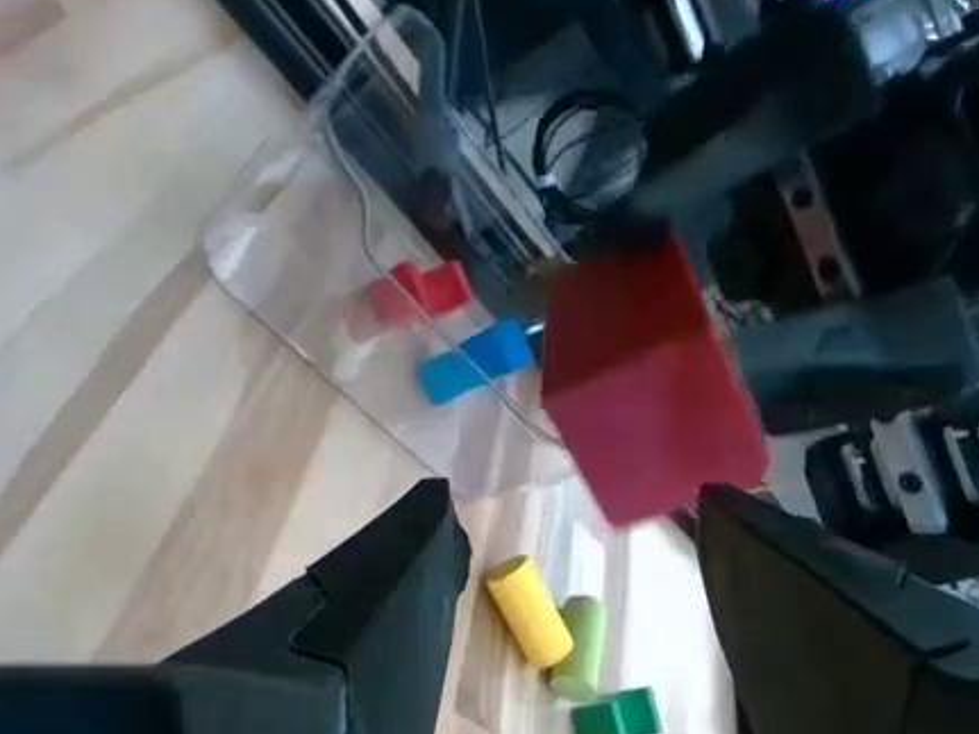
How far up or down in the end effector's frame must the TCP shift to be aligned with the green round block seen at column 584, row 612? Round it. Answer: It's 0.25 m down.
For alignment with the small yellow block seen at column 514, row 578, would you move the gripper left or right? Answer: From what I can see, left.
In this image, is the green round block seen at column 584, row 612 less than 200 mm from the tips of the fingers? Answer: No
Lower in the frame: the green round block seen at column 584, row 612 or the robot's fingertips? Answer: The green round block seen at column 584, row 612 is lower in the frame.
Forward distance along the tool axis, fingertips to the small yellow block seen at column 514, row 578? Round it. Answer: I'd say 0.26 m.
